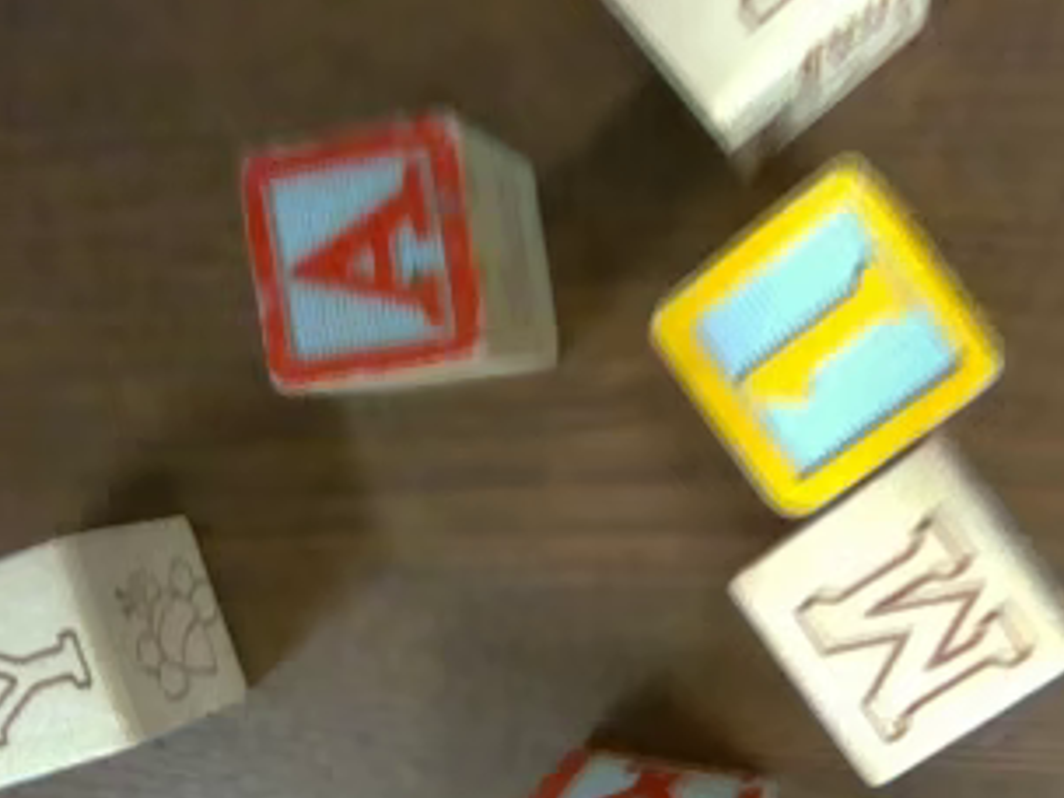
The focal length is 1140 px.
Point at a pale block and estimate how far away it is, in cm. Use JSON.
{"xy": [915, 617], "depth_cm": 13.1}
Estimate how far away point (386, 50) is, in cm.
16.9
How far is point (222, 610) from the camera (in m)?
0.18
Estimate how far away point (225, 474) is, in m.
0.18
